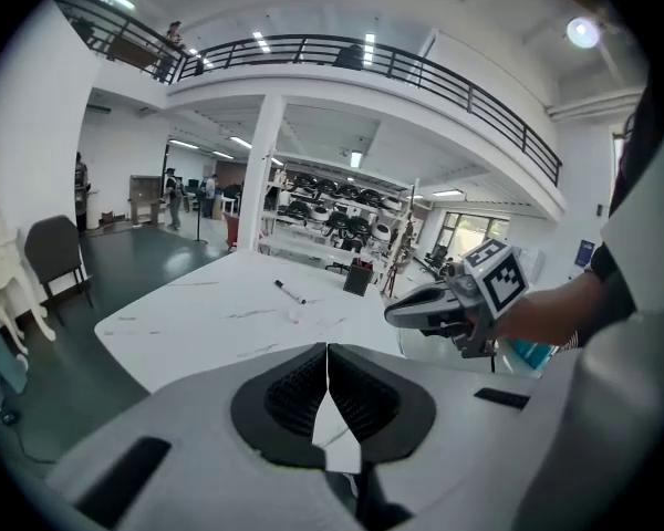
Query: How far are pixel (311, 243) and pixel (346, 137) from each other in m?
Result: Just about 2.52 meters.
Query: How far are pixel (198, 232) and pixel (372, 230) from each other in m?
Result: Just about 3.36 meters.
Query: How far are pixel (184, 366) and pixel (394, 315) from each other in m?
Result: Just about 0.37 meters.
